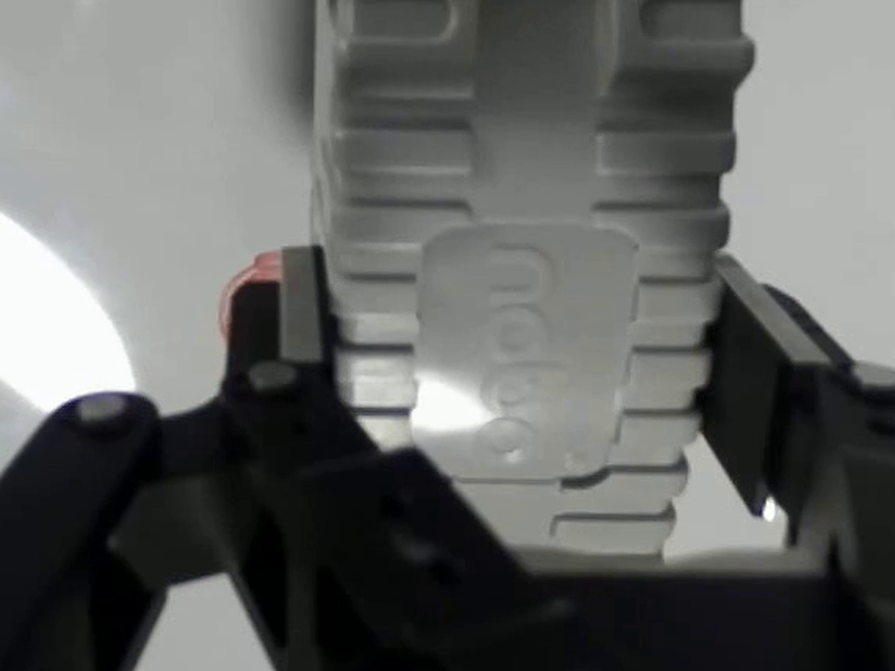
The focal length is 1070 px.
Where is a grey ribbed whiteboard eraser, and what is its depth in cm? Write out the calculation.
Pixel: (533, 44)
Edges: (316, 187), (720, 192)
Size in the image = √((720 - 316)² + (192 - 187)²) = 404 px
Physical size ≈ 5.5 cm
Depth = focal length · physical size / size in the image = 1070 · 5.5 / 404 = 14.6 cm
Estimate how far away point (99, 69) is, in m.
0.252
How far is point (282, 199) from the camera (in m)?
0.277
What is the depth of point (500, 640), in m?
0.077
